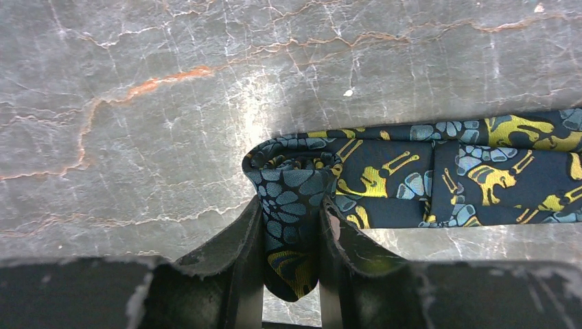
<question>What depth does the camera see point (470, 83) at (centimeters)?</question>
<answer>16.4 cm</answer>
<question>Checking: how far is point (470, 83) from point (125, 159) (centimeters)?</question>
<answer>21.0 cm</answer>
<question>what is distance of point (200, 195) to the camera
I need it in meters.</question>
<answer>0.188 m</answer>
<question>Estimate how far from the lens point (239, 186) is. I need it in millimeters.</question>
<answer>186 mm</answer>
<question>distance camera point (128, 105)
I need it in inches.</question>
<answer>7.0 in</answer>
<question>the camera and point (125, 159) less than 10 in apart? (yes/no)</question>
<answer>Yes</answer>
